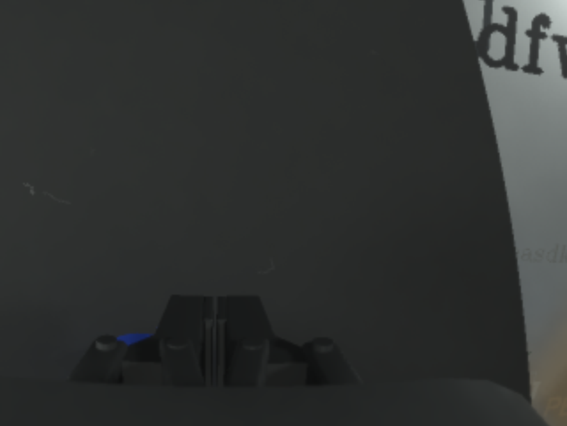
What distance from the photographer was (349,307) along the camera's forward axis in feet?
0.72

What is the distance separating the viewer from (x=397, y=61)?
199mm

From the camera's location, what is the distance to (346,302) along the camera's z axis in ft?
0.72

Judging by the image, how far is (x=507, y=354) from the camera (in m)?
0.23

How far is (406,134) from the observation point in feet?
0.67

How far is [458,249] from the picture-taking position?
21.8 cm

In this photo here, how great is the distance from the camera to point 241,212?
20.8cm

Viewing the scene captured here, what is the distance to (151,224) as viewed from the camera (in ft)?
0.68

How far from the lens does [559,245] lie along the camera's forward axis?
22.2cm
